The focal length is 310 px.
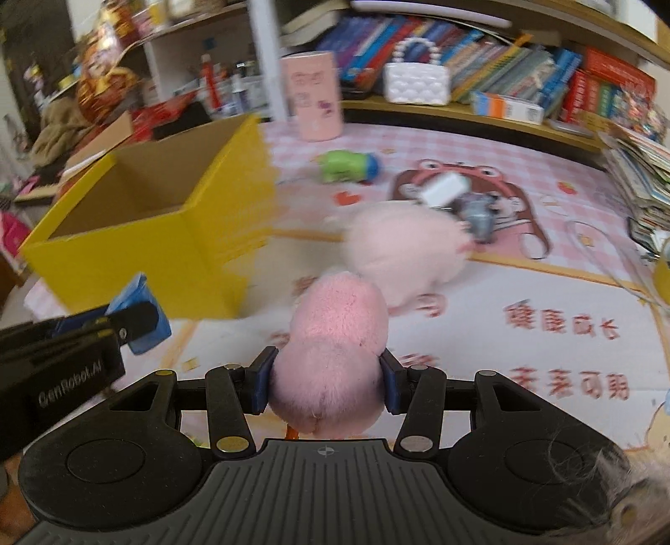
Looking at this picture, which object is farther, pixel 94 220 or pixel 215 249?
pixel 94 220

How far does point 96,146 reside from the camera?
64.6cm

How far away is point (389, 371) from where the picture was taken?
0.103 metres

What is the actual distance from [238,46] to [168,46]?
0.221 metres

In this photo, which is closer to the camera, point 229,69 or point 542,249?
point 542,249

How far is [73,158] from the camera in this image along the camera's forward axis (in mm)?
661

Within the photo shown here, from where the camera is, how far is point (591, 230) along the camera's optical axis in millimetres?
303

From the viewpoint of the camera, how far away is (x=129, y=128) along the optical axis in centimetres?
64.4

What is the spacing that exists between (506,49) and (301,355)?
2.230ft

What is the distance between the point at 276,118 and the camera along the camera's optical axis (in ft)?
2.044

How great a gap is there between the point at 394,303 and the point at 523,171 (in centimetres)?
36.7

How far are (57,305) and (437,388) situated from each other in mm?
458

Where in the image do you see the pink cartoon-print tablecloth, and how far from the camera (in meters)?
[545,294], 0.249 meters

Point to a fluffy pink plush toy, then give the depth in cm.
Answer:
(335, 344), 10.9 cm

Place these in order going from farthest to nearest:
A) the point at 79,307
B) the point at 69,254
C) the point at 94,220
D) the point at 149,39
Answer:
the point at 149,39 → the point at 94,220 → the point at 79,307 → the point at 69,254

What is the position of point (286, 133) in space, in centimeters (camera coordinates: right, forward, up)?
(-7.4, 57.1, 28.7)

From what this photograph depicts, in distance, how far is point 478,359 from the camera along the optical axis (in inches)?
8.57

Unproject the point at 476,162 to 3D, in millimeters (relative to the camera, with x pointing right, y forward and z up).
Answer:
(242, 432, 185)

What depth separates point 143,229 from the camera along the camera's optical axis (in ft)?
0.639
